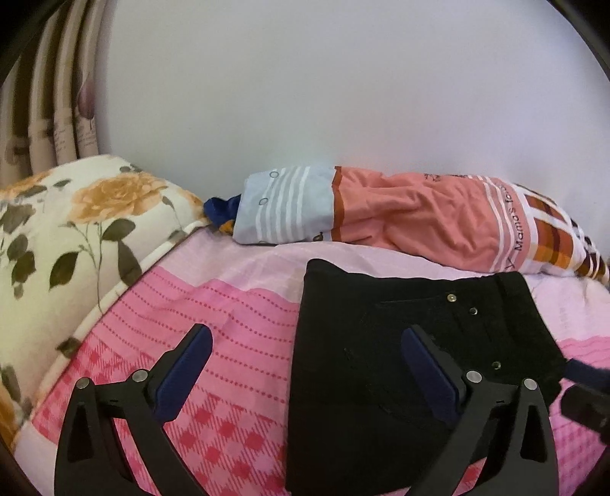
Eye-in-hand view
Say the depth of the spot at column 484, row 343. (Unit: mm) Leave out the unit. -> 155
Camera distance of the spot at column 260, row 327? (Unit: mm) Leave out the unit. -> 214
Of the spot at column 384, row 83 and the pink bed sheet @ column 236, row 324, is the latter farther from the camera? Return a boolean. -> False
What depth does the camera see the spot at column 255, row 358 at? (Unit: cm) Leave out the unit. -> 18.5
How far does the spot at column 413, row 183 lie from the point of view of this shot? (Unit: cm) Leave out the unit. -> 34.8
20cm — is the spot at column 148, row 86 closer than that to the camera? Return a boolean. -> False
